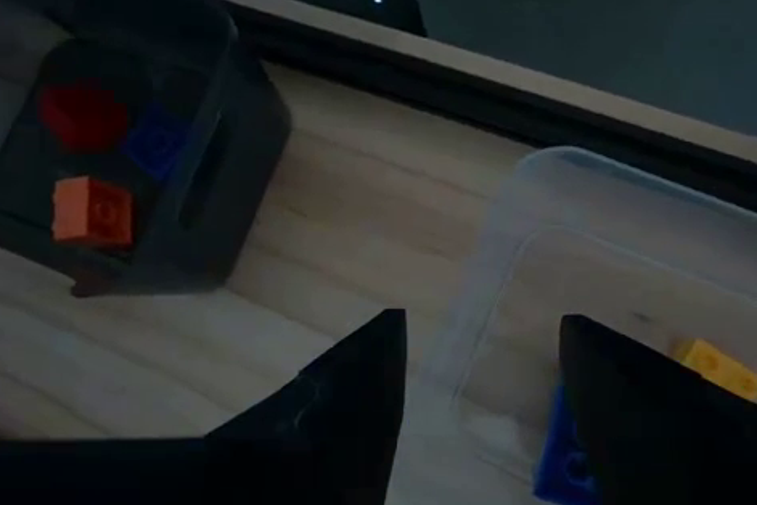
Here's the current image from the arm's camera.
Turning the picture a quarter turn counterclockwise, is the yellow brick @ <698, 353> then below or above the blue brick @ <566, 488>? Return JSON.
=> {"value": "above"}
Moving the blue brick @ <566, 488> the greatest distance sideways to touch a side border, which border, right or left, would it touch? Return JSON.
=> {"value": "left"}
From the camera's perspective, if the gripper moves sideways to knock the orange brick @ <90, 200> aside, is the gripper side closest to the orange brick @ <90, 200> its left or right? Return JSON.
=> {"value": "left"}
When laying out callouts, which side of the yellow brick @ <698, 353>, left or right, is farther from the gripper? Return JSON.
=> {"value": "right"}
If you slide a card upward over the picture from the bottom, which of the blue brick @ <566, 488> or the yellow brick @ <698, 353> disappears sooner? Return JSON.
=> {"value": "the blue brick"}
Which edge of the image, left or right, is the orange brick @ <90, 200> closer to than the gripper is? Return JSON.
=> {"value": "left"}
